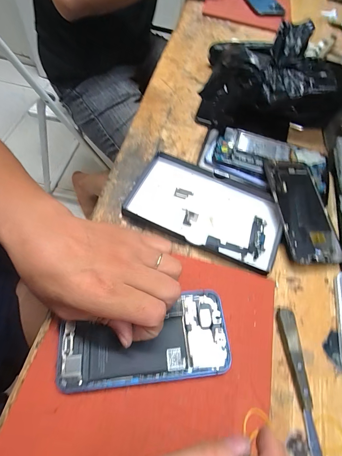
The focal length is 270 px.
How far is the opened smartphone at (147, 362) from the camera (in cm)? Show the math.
Edges: (57, 356), (227, 334)
Real size across the view ≈ 15.3 cm
Size in pixels = √((227 - 57)² + (356 - 334)²) = 171 px
Depth = focal length × real size / size in pixels = 270 × 15.3 / 171 = 24.2 cm
